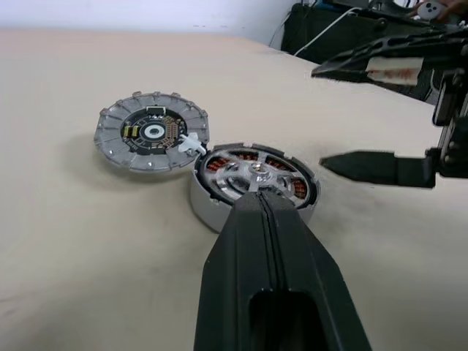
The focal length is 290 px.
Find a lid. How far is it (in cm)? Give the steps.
Position in the image: (153, 131)
Endpoints: (96, 131), (208, 131)
Span in the image = 208 − 96 = 112 px
Real span ≈ 8.5 cm
Distance = focal length × real span / span in the image = 290 × 8.5 / 112 = 22.0 cm
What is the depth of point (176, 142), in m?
0.226
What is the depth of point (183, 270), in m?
0.163
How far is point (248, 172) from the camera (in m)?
0.214
